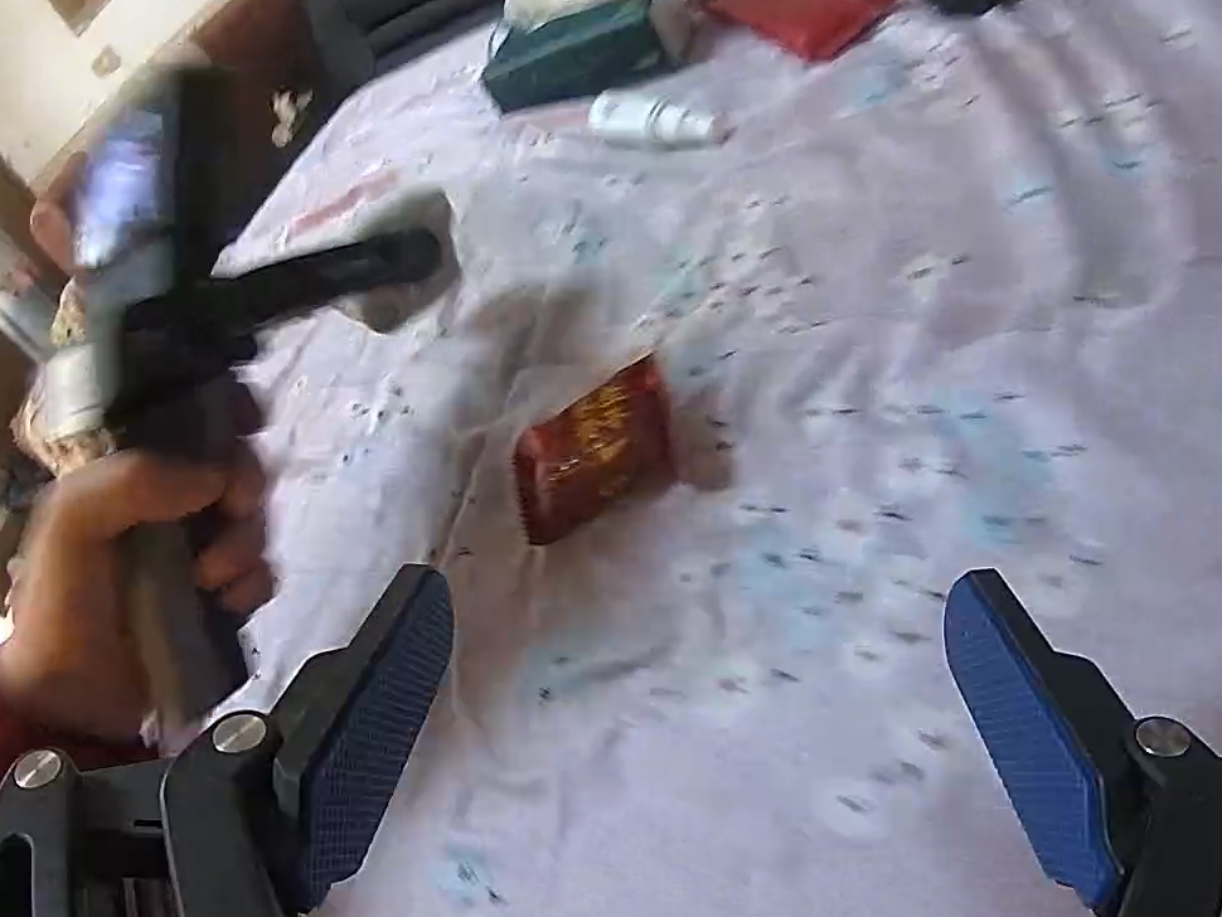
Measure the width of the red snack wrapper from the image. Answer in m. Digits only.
0.040
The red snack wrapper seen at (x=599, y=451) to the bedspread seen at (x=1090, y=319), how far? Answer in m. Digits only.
0.179
